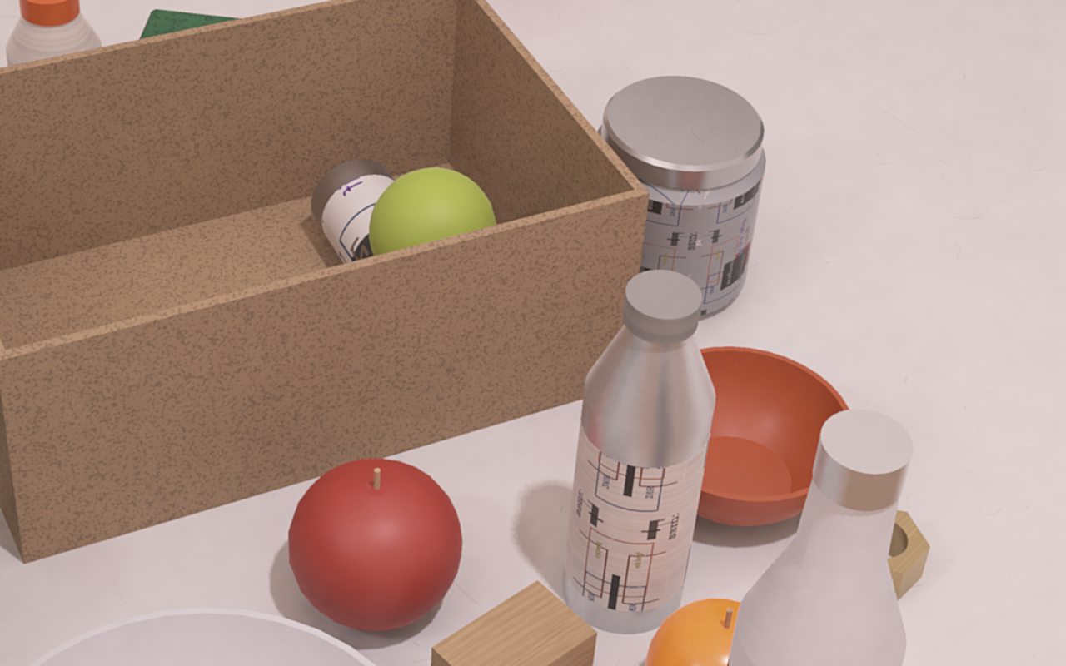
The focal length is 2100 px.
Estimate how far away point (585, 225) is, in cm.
94.6
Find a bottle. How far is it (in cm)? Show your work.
Pixel: (640, 461)
Opposite edges: (578, 443), (704, 459)
Size in the image = √((704 − 578)² + (459 − 443)²) = 127 px
Physical size ≈ 5.2 cm
Distance from the camera = focal length × physical size / size in the image = 2100 × 5.2 / 127 = 86.0 cm
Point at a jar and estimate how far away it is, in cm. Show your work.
Pixel: (692, 177)
Opposite edges: (665, 75), (731, 300)
Size in the image = √((731 − 665)² + (300 − 75)²) = 234 px
Physical size ≈ 11.9 cm
Distance from the camera = focal length × physical size / size in the image = 2100 × 11.9 / 234 = 106.8 cm
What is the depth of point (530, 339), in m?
0.977
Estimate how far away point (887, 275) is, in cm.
111.1
